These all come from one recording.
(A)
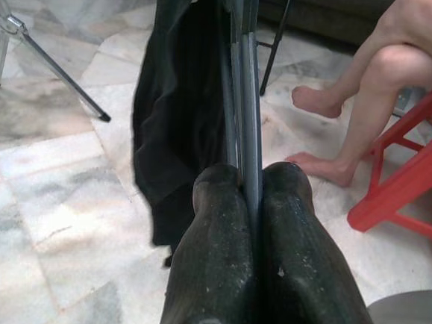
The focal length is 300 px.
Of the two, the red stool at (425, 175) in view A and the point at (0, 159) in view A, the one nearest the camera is the red stool at (425, 175) in view A.
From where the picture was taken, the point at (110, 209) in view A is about 0.871m away.
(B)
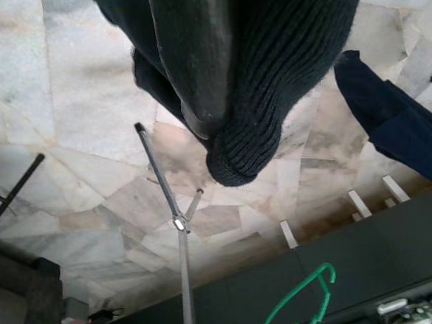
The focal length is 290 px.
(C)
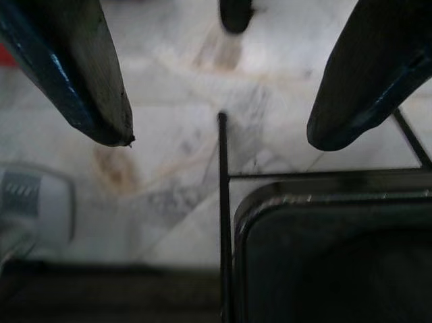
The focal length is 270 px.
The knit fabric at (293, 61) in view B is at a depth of 0.065m.
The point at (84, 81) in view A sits 1.163m from the camera.
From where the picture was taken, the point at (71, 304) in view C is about 0.776m away.
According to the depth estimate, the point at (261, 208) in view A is 0.075m from the camera.
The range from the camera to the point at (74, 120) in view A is 1.046m.
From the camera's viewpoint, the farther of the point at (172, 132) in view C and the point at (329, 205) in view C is the point at (172, 132) in view C.
